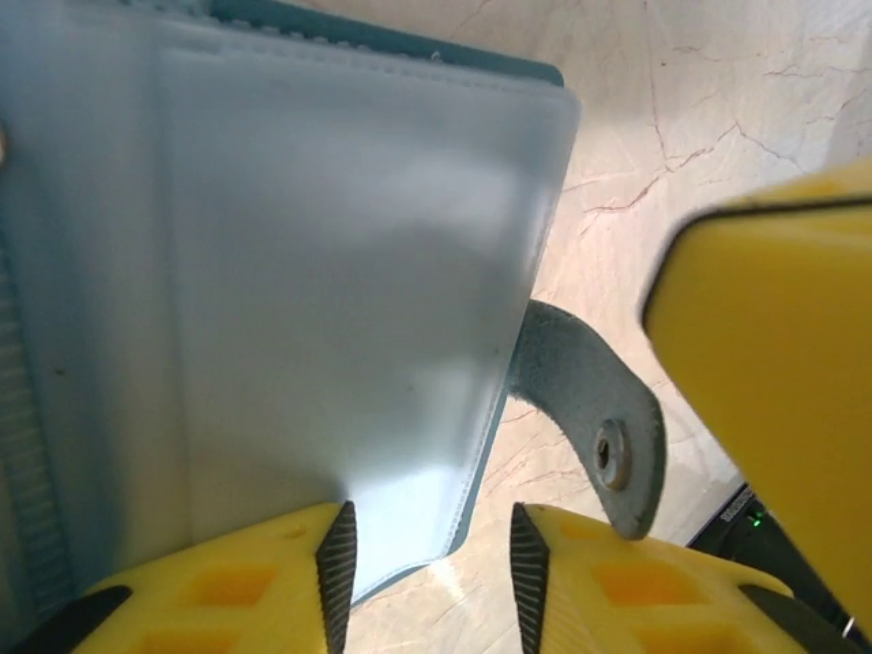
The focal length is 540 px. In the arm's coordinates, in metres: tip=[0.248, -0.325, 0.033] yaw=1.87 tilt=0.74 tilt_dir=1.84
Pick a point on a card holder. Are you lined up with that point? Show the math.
Card holder: pixel (273, 273)
Spot straight below the gripper: (403, 506)
Gap right in the picture: about -0.020 m
Gap up in the picture: about 0.051 m
Picture right, in the arm's axes = (cos(yaw), sin(yaw)) = (cos(1.87), sin(1.87)) = (-0.295, 0.956)
Picture up, in the arm's axes = (-sin(yaw), cos(yaw)) = (-0.956, -0.295)
Move = gap right * picture right + gap up * picture up = -0.020 * (-0.295, 0.956) + 0.051 * (-0.956, -0.295) = (-0.043, -0.034) m
Goal = tip + move = (0.248, -0.325) + (-0.043, -0.034) = (0.205, -0.359) m
Distance to move = sqrt((-0.043)^2 + (-0.034)^2) = 0.055 m
Lined up (within 0.02 m)? 0.055 >= 0.02, so no
